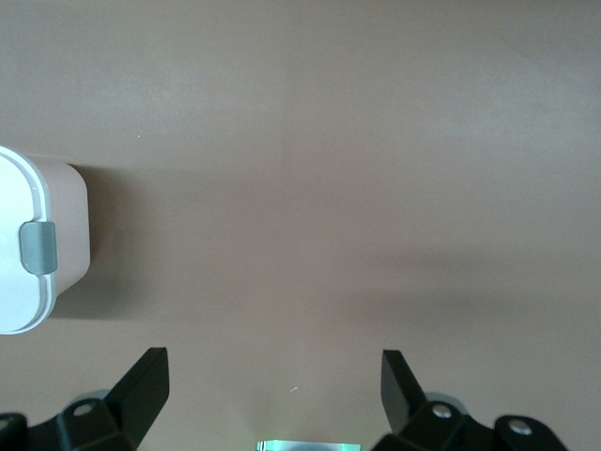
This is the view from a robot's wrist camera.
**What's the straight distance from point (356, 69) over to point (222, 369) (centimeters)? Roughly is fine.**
~54 cm.

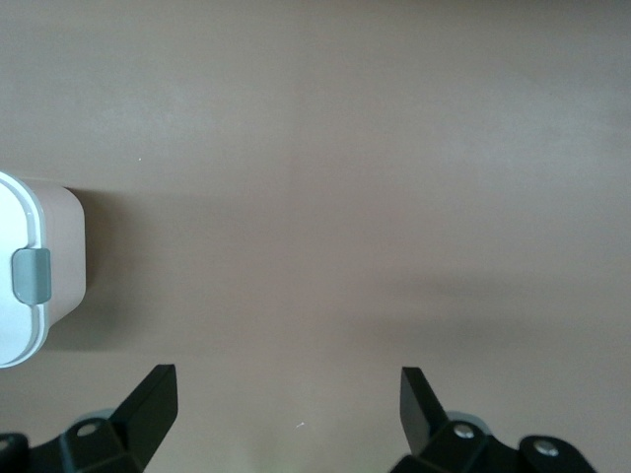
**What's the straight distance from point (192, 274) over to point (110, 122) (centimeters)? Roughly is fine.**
~25 cm.

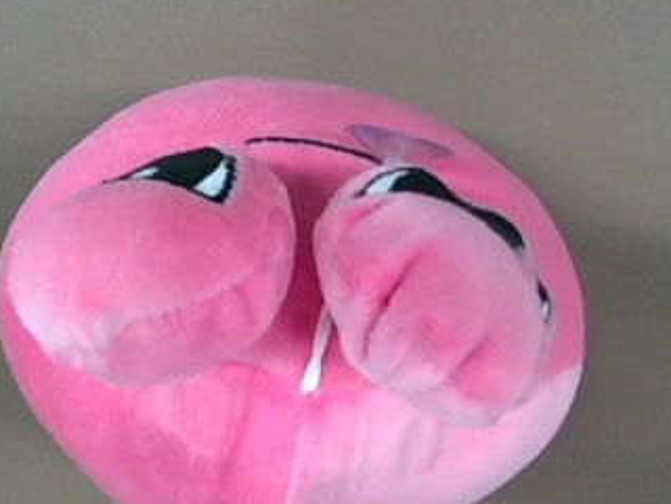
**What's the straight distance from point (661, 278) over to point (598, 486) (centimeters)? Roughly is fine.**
~9 cm.

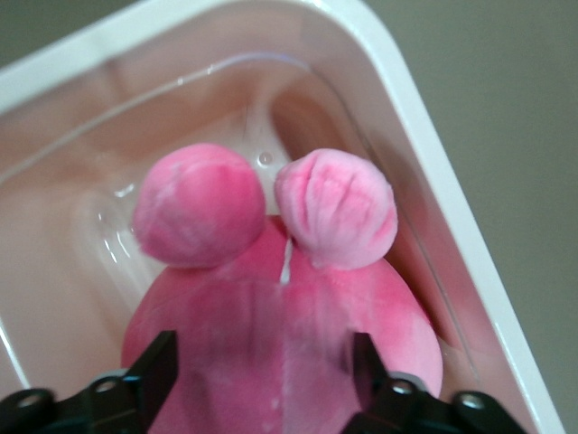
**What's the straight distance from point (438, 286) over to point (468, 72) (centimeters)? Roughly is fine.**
~19 cm.

